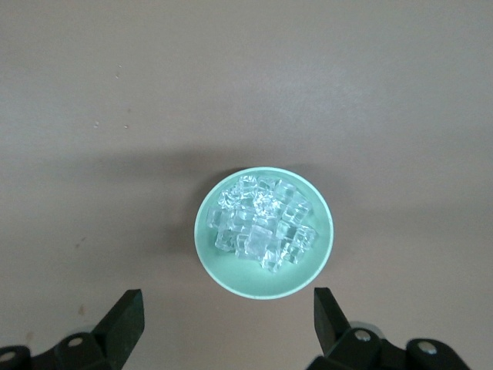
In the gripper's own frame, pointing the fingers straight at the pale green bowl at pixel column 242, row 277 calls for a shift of 0.006 metres to the right and 0.054 metres down.
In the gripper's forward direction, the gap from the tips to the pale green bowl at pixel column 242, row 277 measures 0.146 metres.
